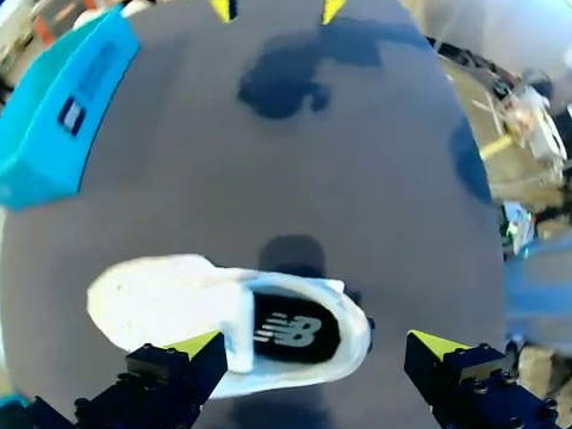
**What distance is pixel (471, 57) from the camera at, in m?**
Pixel (471, 57) sits about 1.472 metres away.

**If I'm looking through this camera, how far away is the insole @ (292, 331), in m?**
Roughly 0.204 metres from the viewpoint.

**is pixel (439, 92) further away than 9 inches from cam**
Yes

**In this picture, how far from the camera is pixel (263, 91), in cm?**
Somewhere near 34.2 centimetres.

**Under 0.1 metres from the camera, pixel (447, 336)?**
No

